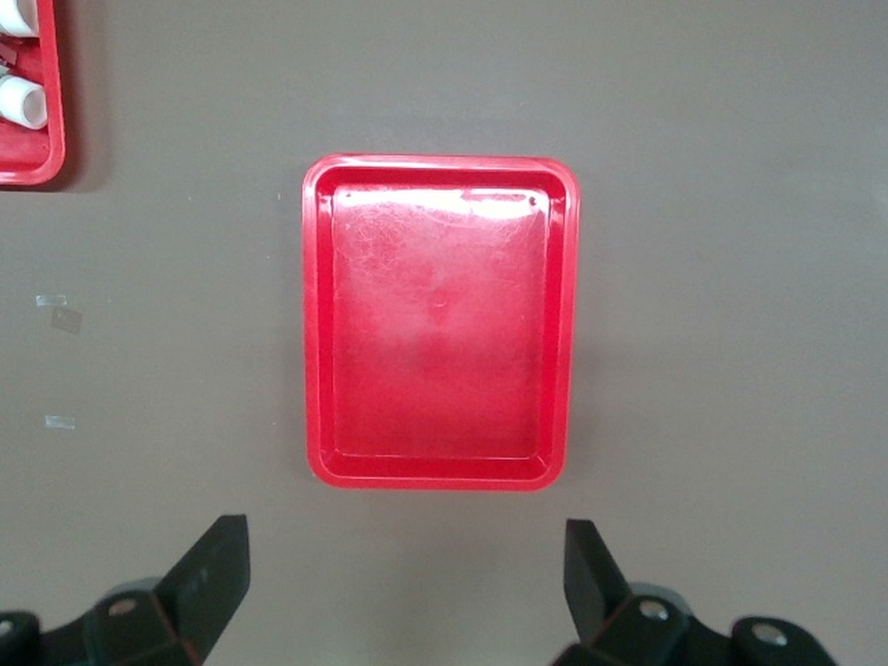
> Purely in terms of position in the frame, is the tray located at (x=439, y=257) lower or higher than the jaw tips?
higher
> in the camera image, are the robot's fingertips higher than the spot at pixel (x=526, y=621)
yes
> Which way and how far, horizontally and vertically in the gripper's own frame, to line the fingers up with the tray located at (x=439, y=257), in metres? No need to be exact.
0.01 right, then 0.09 up
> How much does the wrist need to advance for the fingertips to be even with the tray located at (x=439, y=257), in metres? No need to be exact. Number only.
0.40
